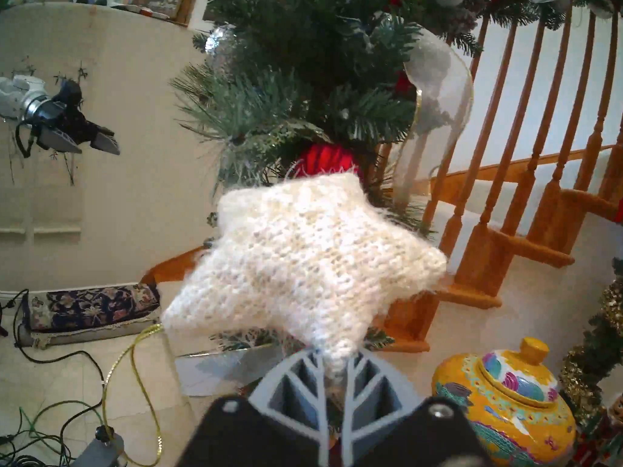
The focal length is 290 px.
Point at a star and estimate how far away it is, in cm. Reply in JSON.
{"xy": [305, 261], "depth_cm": 11.2}
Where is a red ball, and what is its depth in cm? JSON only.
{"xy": [324, 158], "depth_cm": 29.0}
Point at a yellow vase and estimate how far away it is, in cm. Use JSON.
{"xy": [505, 390], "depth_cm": 24.4}
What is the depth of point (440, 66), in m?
0.26
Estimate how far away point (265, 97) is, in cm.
28.1
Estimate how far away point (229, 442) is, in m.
0.06
